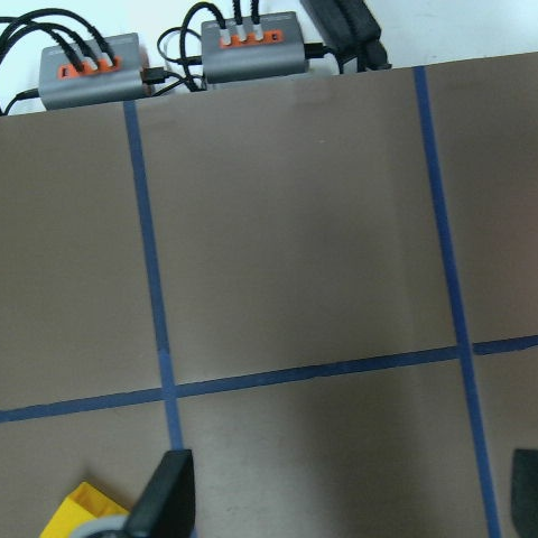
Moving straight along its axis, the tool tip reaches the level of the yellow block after 20.6 centimeters.
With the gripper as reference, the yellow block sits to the left.
